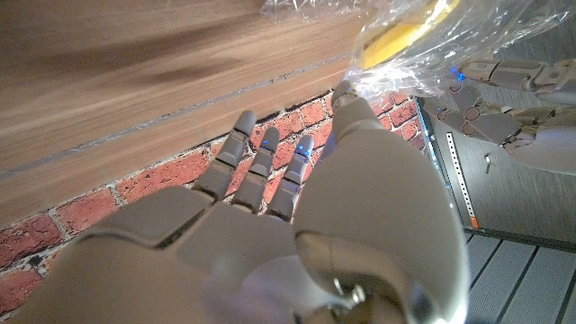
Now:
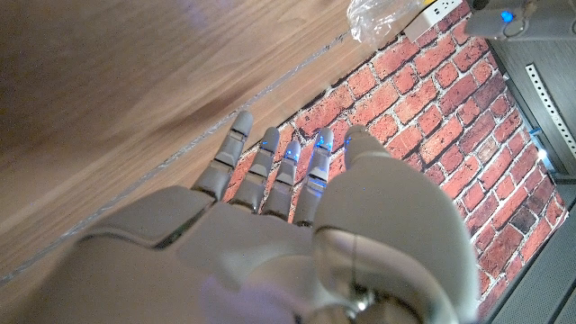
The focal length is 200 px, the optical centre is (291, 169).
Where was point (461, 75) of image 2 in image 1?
[393, 128]
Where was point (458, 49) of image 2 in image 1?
[394, 107]
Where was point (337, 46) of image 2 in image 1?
[282, 82]
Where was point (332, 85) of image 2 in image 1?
[286, 109]
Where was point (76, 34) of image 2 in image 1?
out of view
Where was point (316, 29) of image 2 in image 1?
[252, 68]
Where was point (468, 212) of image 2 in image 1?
hidden
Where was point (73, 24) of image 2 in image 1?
out of view
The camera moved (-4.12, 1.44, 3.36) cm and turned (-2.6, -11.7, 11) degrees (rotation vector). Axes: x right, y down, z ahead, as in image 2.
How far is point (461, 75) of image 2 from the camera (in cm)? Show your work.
Same point in image 1: (393, 128)
Lens distortion: small, but non-square pixels can throw off triangulation
Depth ≈ 66.3 cm
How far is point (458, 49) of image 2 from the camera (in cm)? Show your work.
Same point in image 1: (394, 107)
Lens distortion: small, but non-square pixels can throw off triangulation
Depth ≈ 66.7 cm
